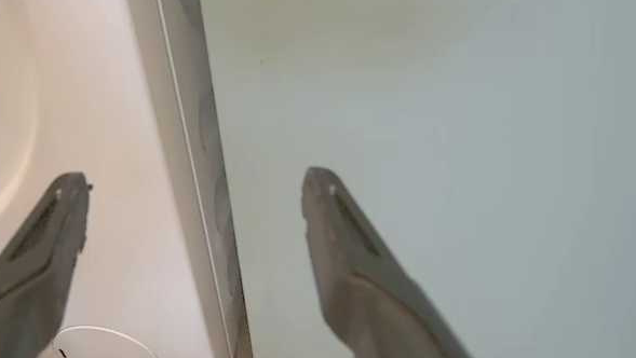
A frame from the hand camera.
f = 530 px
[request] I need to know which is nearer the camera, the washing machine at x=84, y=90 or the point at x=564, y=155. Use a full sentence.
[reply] Of the two, the washing machine at x=84, y=90 and the point at x=564, y=155, the one nearest the camera is the washing machine at x=84, y=90.
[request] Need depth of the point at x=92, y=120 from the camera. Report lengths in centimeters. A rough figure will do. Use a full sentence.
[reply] Looking through the camera, the point at x=92, y=120 is about 32 cm away.
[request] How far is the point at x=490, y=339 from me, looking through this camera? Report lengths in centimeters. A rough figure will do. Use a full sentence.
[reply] Seen from the camera, the point at x=490, y=339 lies at a depth of 47 cm.
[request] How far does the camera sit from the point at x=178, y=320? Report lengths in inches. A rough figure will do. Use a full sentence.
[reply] The point at x=178, y=320 sits 18 in from the camera.
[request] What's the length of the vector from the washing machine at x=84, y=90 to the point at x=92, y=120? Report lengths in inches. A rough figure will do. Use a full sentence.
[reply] As the crow flies, the washing machine at x=84, y=90 to the point at x=92, y=120 is 1 in.
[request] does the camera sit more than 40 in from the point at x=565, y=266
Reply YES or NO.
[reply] NO
